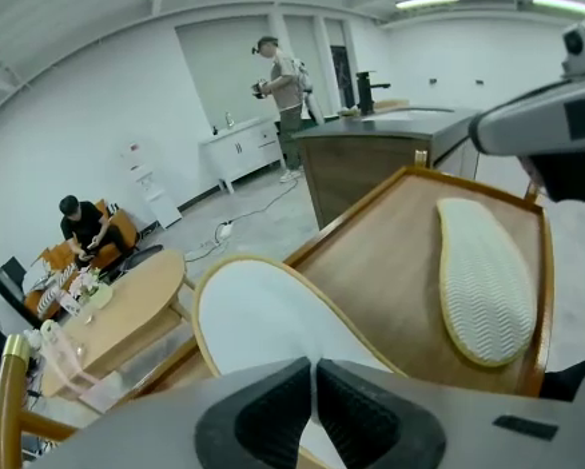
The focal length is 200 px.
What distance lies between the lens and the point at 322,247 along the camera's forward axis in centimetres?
27.4

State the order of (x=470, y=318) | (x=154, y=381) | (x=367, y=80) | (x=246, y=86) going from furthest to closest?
(x=246, y=86) → (x=367, y=80) → (x=154, y=381) → (x=470, y=318)

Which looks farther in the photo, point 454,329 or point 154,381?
point 154,381

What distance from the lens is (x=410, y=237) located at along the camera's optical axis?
0.827ft

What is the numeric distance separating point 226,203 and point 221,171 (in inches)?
19.75

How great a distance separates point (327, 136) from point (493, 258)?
528 mm

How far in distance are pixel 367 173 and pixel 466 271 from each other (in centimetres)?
42.6

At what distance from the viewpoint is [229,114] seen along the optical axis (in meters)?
2.688

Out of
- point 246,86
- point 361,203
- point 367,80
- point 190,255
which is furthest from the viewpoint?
point 246,86

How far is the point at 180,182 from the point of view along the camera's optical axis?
8.863 feet

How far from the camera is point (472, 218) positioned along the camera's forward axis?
224 mm

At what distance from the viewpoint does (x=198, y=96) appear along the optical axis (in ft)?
7.969

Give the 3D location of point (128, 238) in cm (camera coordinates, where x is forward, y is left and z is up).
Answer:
(208.5, 194.8, 0.5)

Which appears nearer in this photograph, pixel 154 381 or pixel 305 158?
pixel 154 381

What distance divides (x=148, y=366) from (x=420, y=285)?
4.638 feet

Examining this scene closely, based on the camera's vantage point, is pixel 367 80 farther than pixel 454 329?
Yes

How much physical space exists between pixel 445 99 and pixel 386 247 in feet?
16.181

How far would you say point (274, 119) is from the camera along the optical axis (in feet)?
9.637

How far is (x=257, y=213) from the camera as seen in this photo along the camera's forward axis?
2025 millimetres

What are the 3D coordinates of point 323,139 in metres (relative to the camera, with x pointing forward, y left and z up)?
(0.596, -0.092, 0.293)

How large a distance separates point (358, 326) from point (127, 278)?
3.642 feet

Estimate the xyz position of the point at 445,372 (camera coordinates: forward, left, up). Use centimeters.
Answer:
(12.2, -13.3, -11.7)

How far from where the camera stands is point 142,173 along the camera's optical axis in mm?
2154
